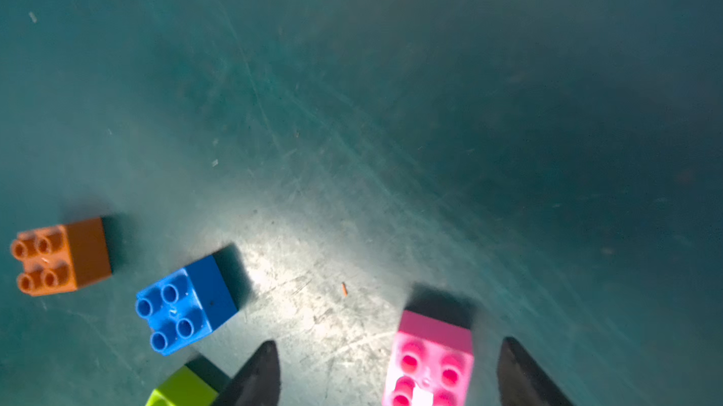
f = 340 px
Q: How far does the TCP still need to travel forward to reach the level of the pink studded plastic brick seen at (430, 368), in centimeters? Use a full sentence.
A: Along the gripper's pointing direction, the pink studded plastic brick seen at (430, 368) lies ahead of the fingertips by 2.8 centimeters.
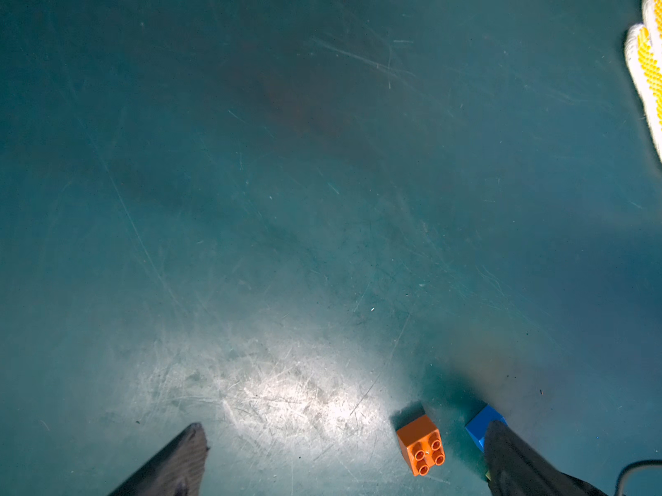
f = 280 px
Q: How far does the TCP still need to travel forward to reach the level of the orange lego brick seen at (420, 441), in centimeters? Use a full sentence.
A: Along the gripper's pointing direction, the orange lego brick seen at (420, 441) lies ahead of the fingertips by 8.1 centimeters.
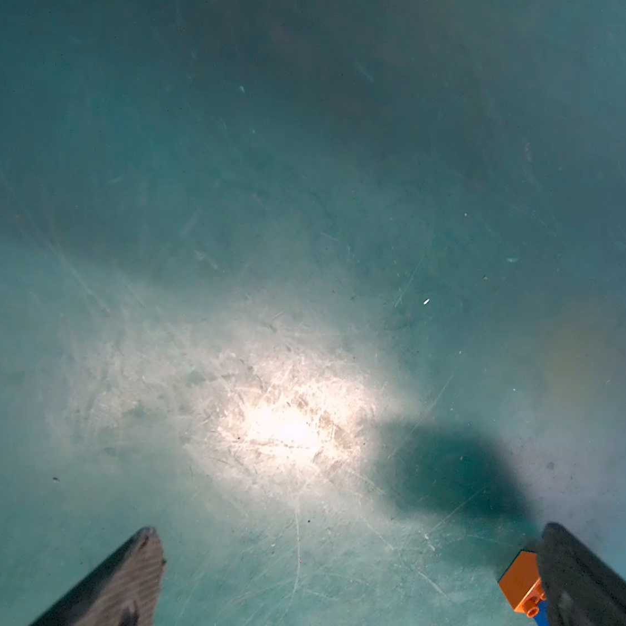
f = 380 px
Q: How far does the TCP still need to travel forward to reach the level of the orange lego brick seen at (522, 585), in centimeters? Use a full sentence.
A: Along the gripper's pointing direction, the orange lego brick seen at (522, 585) lies ahead of the fingertips by 9.1 centimeters.
